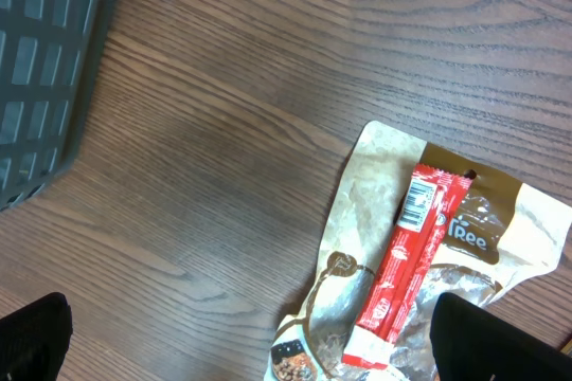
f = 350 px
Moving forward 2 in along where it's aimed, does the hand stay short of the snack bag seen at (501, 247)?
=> yes
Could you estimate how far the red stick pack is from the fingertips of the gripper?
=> 6.9 in
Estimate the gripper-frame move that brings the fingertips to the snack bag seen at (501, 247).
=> 6.8 in to the right, 2.4 in down, 4.7 in forward
